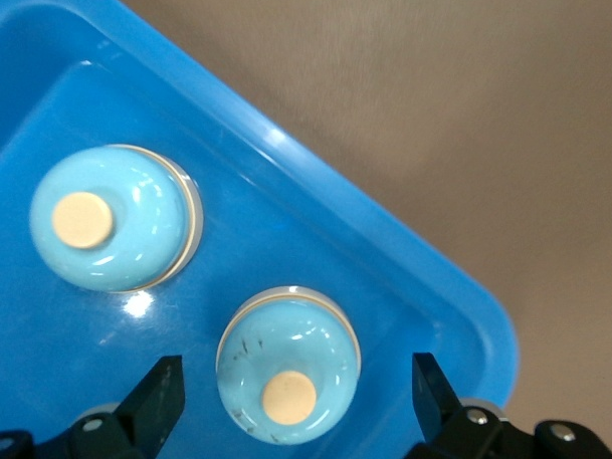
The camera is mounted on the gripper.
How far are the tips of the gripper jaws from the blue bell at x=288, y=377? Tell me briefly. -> The distance separating the blue bell at x=288, y=377 from the fingertips is 1.9 cm.
